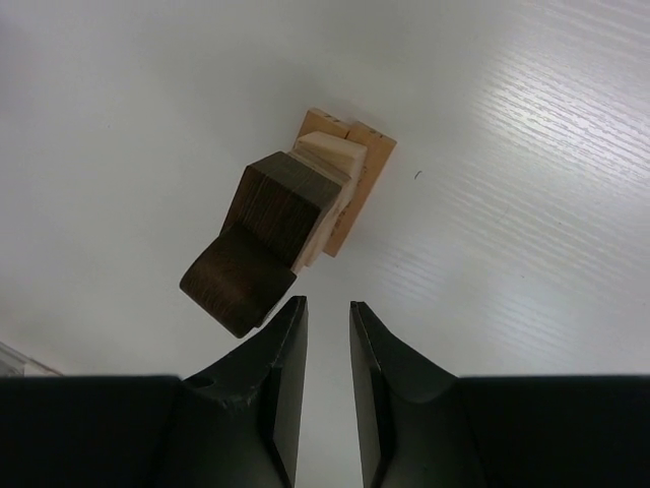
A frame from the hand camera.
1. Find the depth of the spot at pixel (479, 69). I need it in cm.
Roughly 19 centimeters.
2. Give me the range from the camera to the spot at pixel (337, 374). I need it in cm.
It's roughly 29 centimeters from the lens.
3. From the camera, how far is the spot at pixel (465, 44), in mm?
Around 190 millimeters.
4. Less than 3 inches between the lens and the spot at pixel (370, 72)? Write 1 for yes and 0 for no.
0
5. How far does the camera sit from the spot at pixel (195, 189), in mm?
I'd say 263 millimeters.
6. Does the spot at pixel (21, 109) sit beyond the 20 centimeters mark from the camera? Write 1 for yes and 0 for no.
1
